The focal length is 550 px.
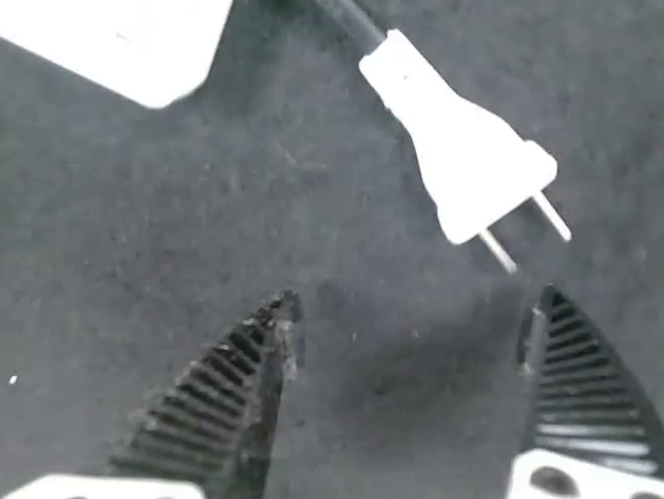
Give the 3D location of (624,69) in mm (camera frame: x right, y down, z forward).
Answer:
(57, -35, 106)

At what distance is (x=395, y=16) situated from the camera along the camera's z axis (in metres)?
0.103

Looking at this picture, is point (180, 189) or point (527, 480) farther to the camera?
point (180, 189)

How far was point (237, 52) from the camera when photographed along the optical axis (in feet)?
0.351

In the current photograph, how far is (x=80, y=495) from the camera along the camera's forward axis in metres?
0.076

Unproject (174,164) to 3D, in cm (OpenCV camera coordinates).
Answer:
(-3.4, -1.8, 11.9)

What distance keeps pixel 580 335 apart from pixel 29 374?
5.32 inches

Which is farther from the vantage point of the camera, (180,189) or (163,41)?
(180,189)

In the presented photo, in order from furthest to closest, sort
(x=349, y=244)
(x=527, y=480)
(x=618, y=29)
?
(x=349, y=244) → (x=618, y=29) → (x=527, y=480)

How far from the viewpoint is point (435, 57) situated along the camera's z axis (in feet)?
0.348

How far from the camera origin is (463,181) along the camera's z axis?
0.370 feet

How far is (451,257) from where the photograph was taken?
5.02 inches

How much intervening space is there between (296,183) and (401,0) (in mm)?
42

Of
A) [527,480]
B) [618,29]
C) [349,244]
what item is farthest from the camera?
[349,244]

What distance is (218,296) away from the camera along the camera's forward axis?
0.135m

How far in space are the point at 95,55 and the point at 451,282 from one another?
88 millimetres

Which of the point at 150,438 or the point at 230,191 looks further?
the point at 230,191

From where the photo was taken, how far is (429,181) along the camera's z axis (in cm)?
11.6

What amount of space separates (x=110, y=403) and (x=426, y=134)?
110 millimetres

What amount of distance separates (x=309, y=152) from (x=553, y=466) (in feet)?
0.240

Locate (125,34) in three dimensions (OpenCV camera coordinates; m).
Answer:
(-0.034, -0.036, 0.092)

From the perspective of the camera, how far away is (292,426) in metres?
0.155
